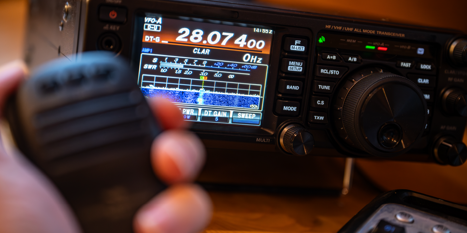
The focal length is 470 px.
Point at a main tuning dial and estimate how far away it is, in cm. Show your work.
Pixel: (380, 112)
Endpoints: (337, 95), (423, 130)
Apparent size = sqrt((423 - 337)^2 + (130 - 95)^2) = 93 px
Actual size ≈ 4.9 cm
Distance = focal length * actual size / apparent size = 470 * 4.9 / 93 = 24.8 cm
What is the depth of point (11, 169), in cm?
15.8
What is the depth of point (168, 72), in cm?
25.2
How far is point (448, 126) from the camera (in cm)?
29.1
